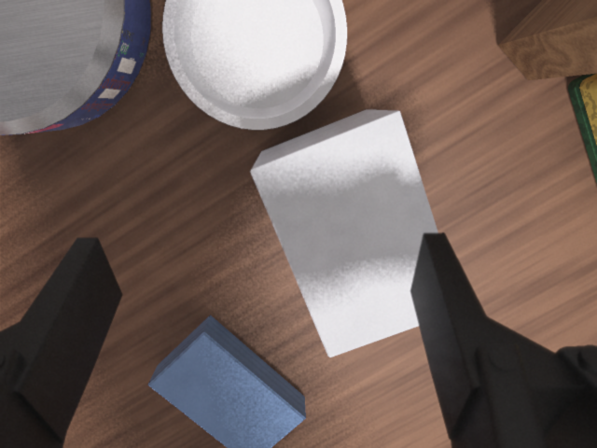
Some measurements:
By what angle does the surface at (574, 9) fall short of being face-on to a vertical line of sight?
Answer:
90°
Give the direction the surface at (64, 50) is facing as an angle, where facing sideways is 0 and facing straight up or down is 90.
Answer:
90°
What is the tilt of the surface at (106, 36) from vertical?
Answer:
45°
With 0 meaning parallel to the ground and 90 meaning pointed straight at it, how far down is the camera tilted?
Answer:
75°
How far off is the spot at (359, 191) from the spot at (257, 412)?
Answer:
11.2 centimeters
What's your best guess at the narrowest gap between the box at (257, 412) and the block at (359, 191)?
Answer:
4.0 centimeters
